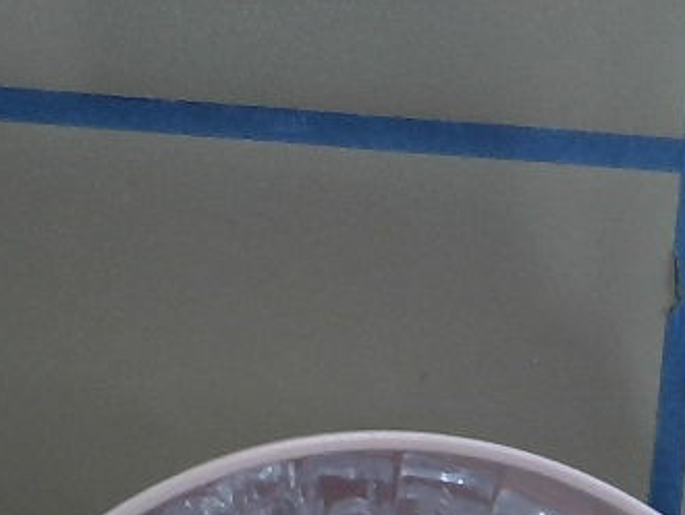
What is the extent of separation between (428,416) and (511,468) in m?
0.094

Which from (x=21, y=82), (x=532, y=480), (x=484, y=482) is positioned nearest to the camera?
(x=532, y=480)

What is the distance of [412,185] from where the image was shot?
290 mm

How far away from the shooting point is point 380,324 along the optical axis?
0.290 m

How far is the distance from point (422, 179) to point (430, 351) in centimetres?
5.1

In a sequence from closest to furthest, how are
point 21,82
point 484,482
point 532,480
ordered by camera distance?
point 532,480
point 484,482
point 21,82

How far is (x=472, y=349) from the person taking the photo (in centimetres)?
29.3

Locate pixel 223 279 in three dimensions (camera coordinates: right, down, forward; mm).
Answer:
(-35, 6, 284)

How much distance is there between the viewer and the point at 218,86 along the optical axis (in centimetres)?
28.3

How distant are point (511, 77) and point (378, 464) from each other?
124 millimetres

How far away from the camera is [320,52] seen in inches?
11.27

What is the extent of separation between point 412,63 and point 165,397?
12.3 centimetres

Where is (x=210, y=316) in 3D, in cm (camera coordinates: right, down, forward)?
(-3.9, 1.8, 28.3)

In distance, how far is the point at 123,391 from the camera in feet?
0.920

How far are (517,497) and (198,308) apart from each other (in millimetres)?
107

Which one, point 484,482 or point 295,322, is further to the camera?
point 295,322

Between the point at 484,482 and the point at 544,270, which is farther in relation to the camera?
the point at 544,270

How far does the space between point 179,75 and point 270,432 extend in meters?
0.110

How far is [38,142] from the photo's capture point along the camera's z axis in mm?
277

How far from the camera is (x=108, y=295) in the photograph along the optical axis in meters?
0.280

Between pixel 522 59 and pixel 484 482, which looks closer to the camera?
pixel 484 482

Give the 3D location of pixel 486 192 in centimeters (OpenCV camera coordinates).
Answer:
(4.2, -1.9, 29.3)

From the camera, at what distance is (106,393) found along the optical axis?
0.918 feet
